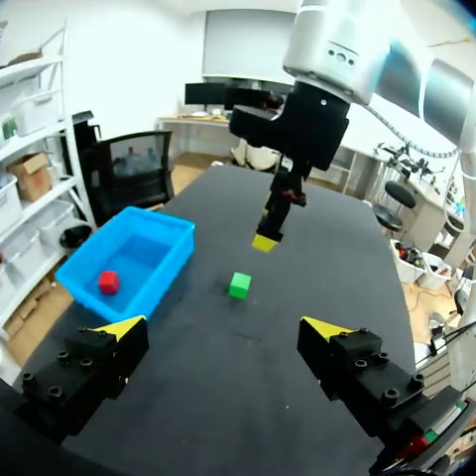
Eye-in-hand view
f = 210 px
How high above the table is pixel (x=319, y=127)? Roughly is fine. Pixel (x=319, y=127) is 29cm above the table.
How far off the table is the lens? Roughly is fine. The camera is 30cm above the table.
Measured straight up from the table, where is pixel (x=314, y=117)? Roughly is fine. Relative to the table, the height of pixel (x=314, y=117) is 30cm.
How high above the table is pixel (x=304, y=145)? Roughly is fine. Relative to the table, the height of pixel (x=304, y=145) is 27cm.
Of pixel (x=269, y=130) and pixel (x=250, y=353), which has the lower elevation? The one that's lower is pixel (x=250, y=353).
